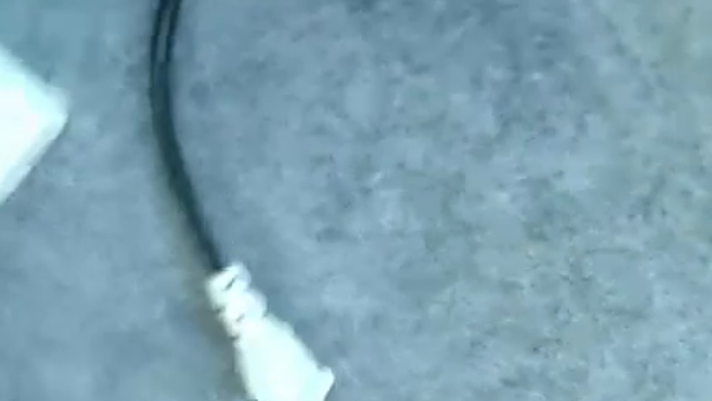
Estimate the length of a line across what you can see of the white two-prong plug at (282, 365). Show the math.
Actual size ~ 1.7 cm
Opposite edges: (247, 389), (307, 350)
Apparent size = sqrt((307 - 247)**2 + (389 - 350)**2) = 72 px
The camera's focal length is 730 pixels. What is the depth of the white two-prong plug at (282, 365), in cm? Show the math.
Distance = focal length * actual size / apparent size = 730 * 1.7 / 72 = 17.2 cm
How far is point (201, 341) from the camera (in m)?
0.17
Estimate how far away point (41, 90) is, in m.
0.15
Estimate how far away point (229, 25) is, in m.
0.15
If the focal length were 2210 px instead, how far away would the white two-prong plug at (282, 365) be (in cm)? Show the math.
Distance = focal length * actual size / apparent size = 2210 * 1.7 / 72 = 52.2 cm
